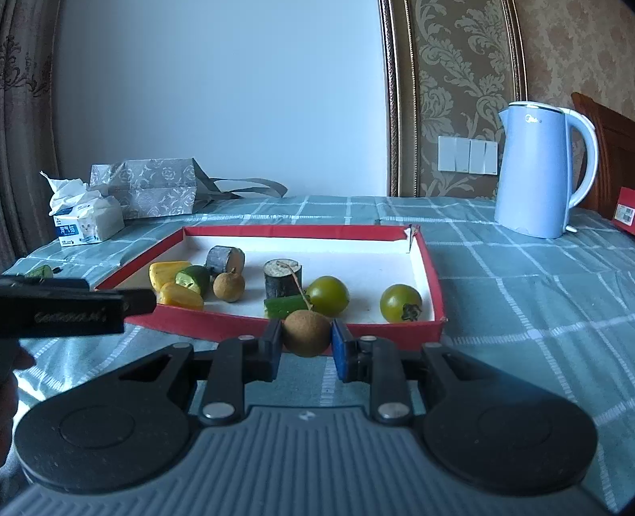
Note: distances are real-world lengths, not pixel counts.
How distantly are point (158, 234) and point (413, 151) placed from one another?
0.602 metres

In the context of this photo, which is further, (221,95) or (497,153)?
(221,95)

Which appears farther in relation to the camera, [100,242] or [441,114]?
[441,114]

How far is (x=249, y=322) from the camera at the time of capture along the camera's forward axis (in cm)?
20.4

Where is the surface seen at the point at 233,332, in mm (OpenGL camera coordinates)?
(-62, -55, -211)

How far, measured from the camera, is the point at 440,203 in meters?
0.597

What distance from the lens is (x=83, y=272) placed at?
34.4 centimetres

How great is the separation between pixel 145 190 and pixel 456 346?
62.3 cm

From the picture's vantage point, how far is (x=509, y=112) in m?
0.412

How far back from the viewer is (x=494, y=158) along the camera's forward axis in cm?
65.9

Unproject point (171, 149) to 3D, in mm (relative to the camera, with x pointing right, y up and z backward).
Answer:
(-446, 334, -798)

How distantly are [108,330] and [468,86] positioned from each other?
33.02 inches

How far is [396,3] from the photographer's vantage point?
52.4cm

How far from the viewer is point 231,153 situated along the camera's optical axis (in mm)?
786

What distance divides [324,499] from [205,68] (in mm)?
935

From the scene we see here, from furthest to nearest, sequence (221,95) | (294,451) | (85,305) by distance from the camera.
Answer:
(221,95)
(85,305)
(294,451)

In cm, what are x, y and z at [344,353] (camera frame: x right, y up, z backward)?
(1.0, -3.3, -10.0)

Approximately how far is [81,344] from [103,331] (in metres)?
0.129

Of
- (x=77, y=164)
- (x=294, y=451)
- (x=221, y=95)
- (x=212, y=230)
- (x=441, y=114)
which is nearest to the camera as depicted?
(x=294, y=451)

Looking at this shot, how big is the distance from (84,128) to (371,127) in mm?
1022

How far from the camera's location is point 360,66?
25.77 inches

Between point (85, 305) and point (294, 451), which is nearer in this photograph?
point (294, 451)

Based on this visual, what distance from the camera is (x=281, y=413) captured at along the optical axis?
56mm
